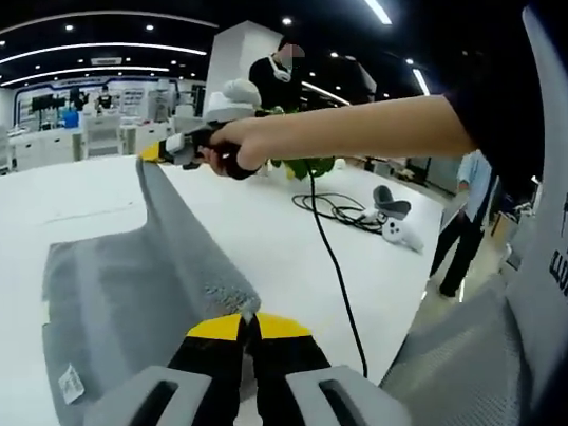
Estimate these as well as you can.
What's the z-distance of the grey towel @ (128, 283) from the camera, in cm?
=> 25.0
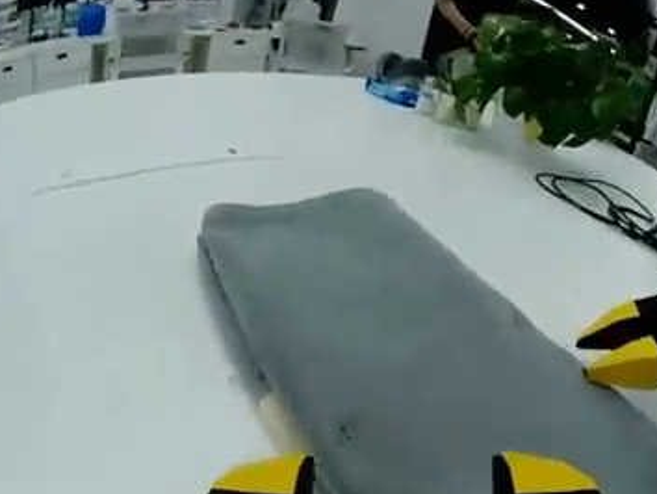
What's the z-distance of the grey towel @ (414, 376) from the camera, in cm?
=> 19.6
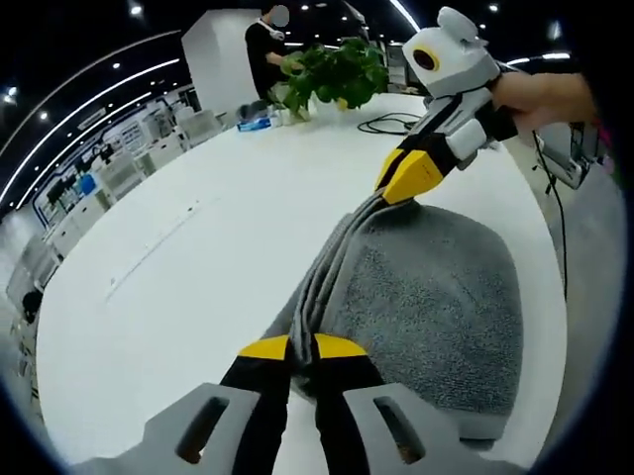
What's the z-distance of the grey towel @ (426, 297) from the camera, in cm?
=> 12.3
